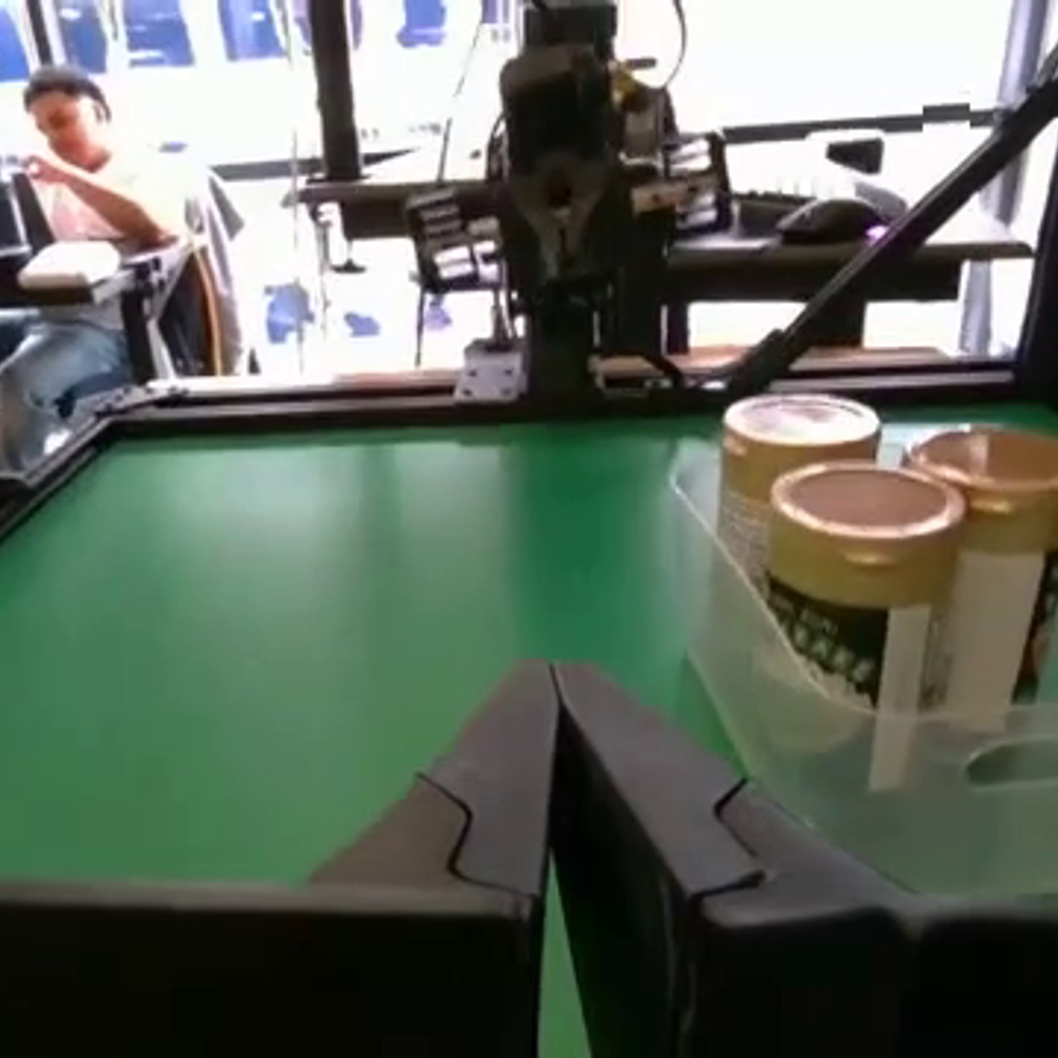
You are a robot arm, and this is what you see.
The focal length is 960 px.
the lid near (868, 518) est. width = 5.3 cm
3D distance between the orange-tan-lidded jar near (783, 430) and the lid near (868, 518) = 7.0 cm
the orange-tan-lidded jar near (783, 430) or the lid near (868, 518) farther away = the orange-tan-lidded jar
